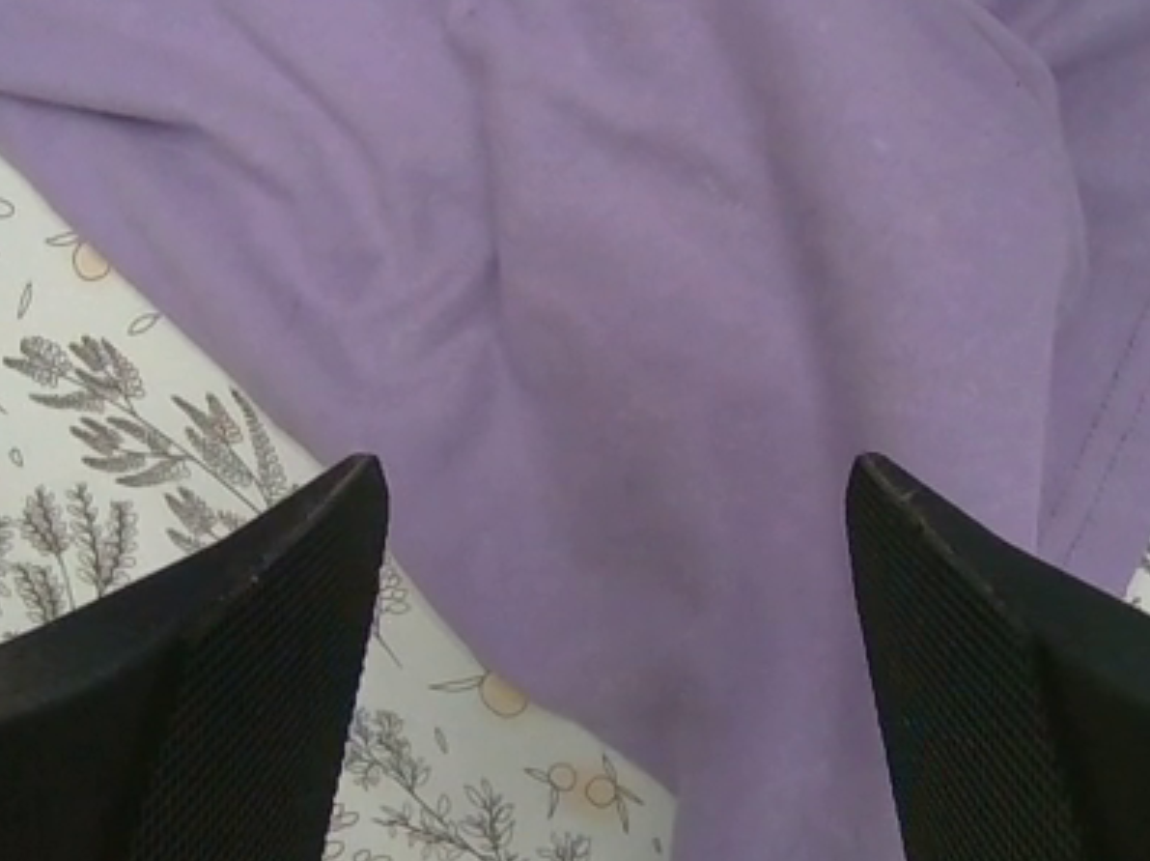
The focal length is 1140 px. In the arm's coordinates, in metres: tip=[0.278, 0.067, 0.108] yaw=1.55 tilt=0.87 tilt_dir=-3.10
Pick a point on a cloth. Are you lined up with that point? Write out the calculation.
Cloth: pixel (612, 163)
Going straight down, the gripper lands at: (646, 432)
Offset right in the image ≈ -0.006 m
Offset up in the image ≈ 0.052 m
Image right, in the arm's axes = (cos(yaw), sin(yaw)) = (cos(1.55), sin(1.55)) = (0.021, 1.000)
Image up, in the arm's axes = (-sin(yaw), cos(yaw)) = (-1.000, 0.021)
Move = offset right · image right + offset up · image up = -0.006 · (0.021, 1.000) + 0.052 · (-1.000, 0.021) = (-0.052, -0.005) m
Goal = tip + move = (0.278, 0.067) + (-0.052, -0.005) = (0.226, 0.062) m
Distance to move = √((-0.052)² + (-0.005)²) = 0.052 m
Lined up (within 0.02 m)? 0.052 ≥ 0.02, so no
